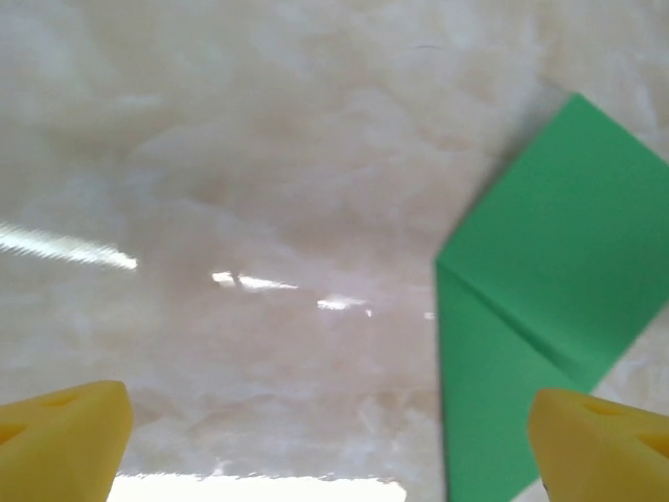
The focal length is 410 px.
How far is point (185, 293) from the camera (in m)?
0.146
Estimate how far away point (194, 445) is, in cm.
14.9
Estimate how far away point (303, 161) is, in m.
0.159
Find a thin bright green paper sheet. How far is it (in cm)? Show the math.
Location: (554, 271)
Endpoints: (445, 422), (646, 149)
Size in pixels = √((646 − 445)² + (422 − 149)²) = 339 px
True size ≈ 15.0 cm
Distance = focal length × true size ÷ size in pixels = 410 × 15.0 ÷ 339 = 18.1 cm
